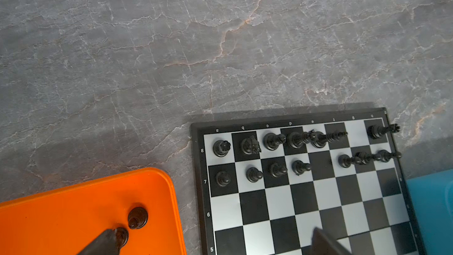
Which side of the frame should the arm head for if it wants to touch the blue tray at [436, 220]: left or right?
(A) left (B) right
(B)
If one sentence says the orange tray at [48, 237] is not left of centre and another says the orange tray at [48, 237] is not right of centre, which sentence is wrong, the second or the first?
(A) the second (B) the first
(B)
